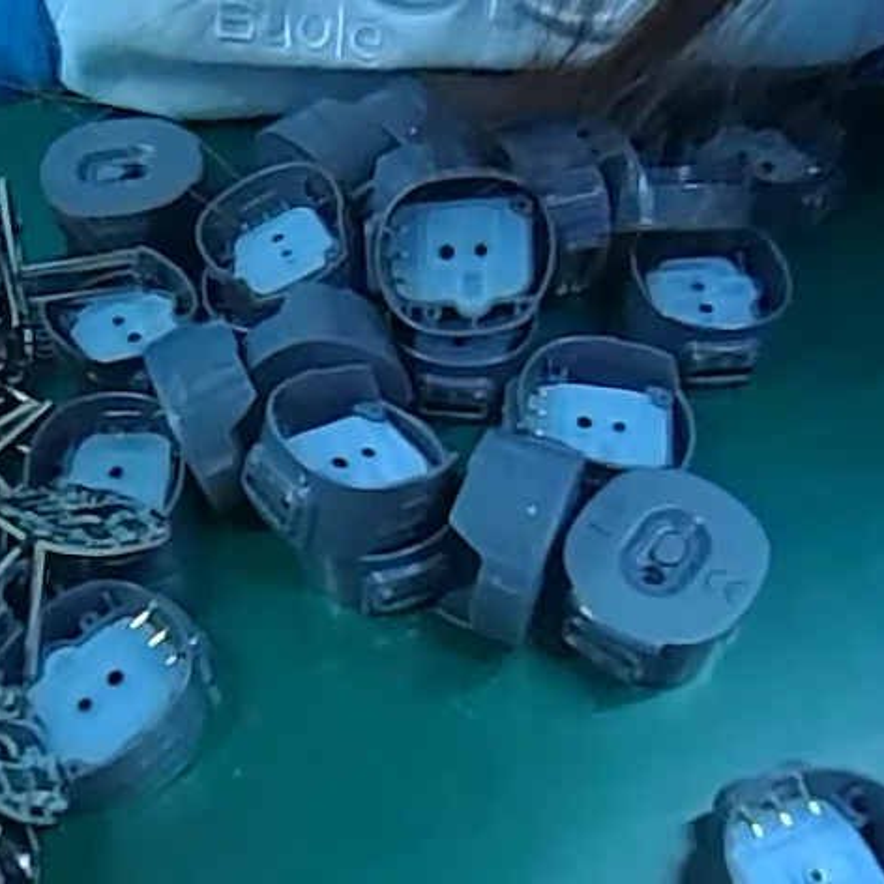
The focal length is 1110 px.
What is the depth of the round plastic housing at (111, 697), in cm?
15.4
